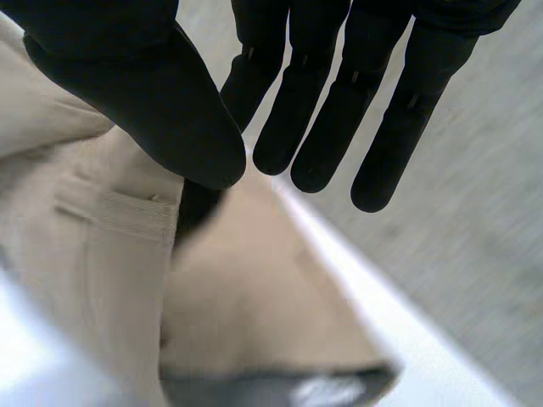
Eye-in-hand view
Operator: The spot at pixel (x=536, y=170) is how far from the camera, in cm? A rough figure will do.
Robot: about 47 centimeters
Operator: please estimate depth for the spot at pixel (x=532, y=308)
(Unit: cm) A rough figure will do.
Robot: about 48 centimeters
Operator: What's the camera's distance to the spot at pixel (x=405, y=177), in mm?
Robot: about 557 millimeters
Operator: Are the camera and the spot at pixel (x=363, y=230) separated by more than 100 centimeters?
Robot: no
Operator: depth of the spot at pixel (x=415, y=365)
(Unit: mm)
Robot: about 389 millimeters
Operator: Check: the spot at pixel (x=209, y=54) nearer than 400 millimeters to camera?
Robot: no
